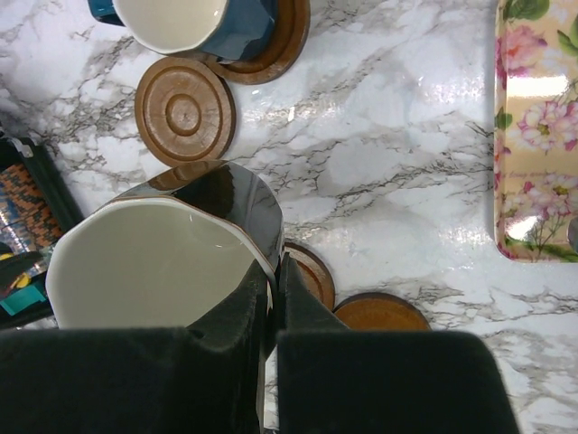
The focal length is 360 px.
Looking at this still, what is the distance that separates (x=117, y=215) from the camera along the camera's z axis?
0.130 metres

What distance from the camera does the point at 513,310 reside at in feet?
1.053

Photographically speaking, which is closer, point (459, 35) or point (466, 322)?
point (459, 35)

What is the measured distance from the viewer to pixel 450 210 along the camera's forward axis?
12.28 inches

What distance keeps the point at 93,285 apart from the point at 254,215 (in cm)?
6.9

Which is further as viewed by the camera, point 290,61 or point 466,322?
point 466,322

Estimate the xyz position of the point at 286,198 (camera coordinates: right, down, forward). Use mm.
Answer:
(-5, -20, 354)

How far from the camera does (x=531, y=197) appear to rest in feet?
0.942

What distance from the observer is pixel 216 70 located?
0.326 metres

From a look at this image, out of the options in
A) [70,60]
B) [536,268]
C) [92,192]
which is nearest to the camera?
[536,268]

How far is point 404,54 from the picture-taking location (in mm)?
287

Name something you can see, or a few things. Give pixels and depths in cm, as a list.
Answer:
- black cup (163, 253): 16.9 cm

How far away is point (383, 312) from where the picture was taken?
0.347 m

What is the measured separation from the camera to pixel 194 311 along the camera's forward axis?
172 mm

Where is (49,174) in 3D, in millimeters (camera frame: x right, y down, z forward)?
(-284, -51, 411)

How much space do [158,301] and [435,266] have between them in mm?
258

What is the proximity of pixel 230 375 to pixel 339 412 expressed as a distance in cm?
2.4

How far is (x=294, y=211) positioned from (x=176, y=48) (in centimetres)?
18.5
